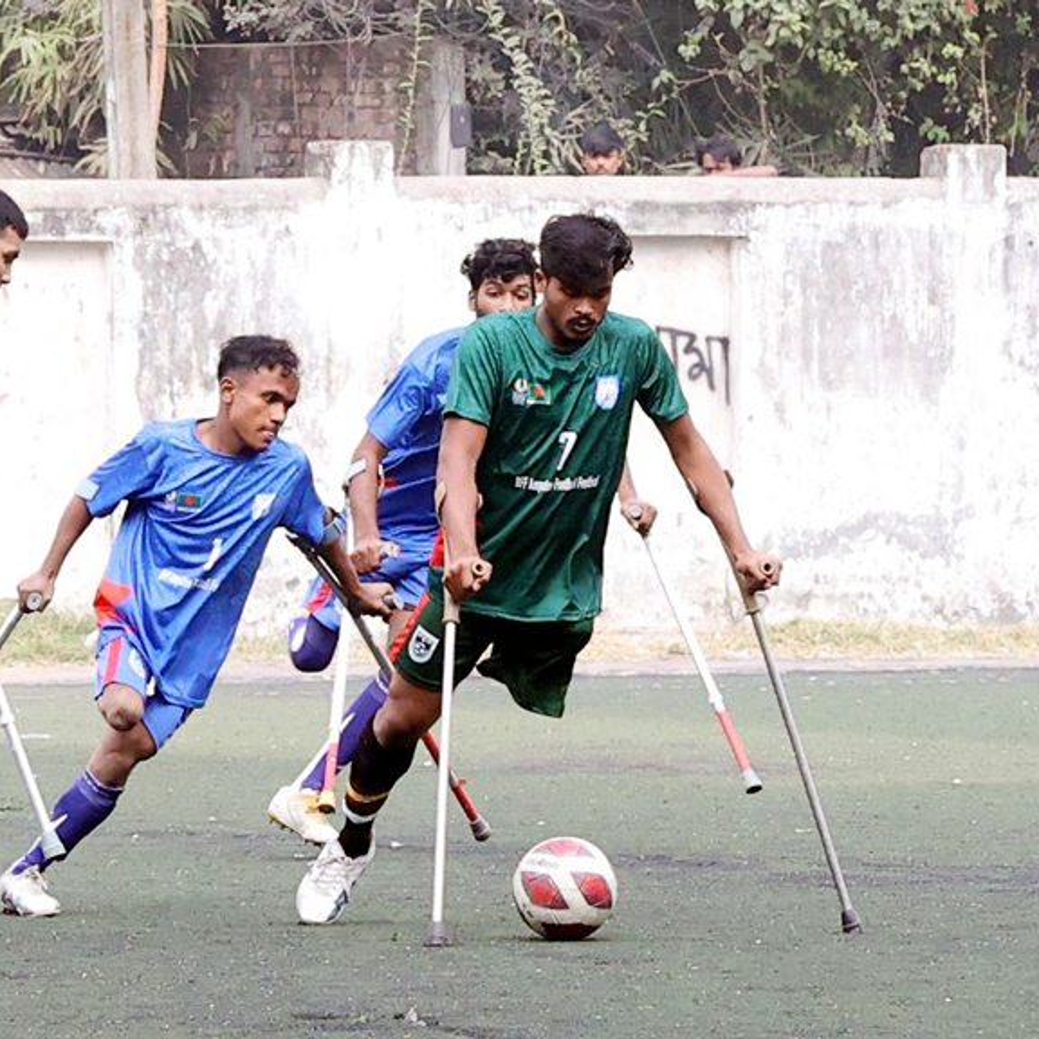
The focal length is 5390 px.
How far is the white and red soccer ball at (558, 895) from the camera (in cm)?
1233.0
